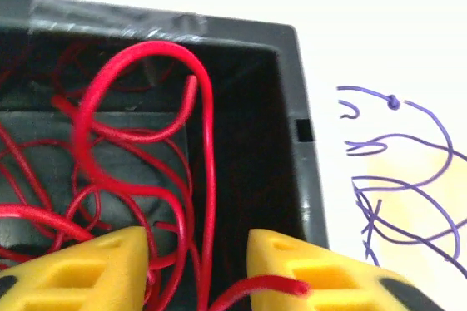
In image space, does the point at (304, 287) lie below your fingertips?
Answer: Yes
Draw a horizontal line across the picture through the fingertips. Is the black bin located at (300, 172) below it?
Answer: No
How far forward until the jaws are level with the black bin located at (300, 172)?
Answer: 0.011 m
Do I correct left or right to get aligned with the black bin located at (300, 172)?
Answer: Right
